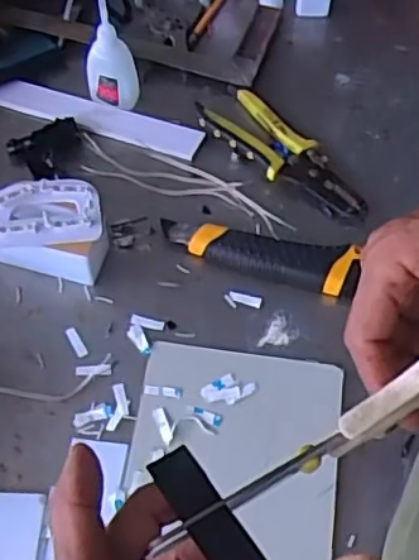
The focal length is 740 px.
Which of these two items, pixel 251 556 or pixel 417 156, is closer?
pixel 251 556

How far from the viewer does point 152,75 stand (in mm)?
673

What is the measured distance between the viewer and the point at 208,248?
577 mm

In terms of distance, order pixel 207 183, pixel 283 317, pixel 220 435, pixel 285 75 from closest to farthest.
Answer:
pixel 220 435 < pixel 283 317 < pixel 207 183 < pixel 285 75

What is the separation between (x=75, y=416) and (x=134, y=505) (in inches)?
9.79

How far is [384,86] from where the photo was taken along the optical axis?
670 millimetres

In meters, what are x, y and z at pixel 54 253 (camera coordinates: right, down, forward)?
(-0.113, -0.020, 0.544)

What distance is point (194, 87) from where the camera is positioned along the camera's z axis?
675mm

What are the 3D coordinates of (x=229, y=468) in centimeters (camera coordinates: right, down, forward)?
(1.3, 12.5, 49.4)

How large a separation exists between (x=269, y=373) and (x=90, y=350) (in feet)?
0.43

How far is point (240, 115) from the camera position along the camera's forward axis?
0.66 m

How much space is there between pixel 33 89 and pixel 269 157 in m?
0.22

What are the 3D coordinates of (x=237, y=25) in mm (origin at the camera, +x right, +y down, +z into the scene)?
(29, -255, 737)

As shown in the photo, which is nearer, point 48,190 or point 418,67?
point 48,190

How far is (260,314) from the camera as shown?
0.56 m

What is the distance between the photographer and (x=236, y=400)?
51.8cm

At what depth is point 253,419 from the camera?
0.51 metres

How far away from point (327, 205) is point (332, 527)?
254 millimetres

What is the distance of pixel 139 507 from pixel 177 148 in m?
0.41

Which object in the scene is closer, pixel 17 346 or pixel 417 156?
pixel 17 346

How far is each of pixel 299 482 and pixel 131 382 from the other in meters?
0.14

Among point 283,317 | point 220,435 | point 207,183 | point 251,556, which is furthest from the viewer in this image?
point 207,183

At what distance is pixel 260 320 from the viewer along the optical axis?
0.56 m
